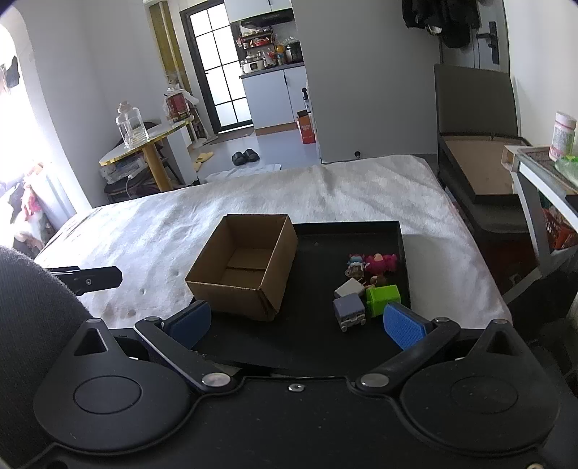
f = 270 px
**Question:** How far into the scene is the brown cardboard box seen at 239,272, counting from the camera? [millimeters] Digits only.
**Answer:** 520

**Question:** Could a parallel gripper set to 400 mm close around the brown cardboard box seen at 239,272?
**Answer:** Yes.

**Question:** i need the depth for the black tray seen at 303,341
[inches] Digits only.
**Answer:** 15.4

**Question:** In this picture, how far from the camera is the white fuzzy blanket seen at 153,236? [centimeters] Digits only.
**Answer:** 73.3

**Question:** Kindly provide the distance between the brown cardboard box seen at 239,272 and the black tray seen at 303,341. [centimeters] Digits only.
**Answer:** 19.9

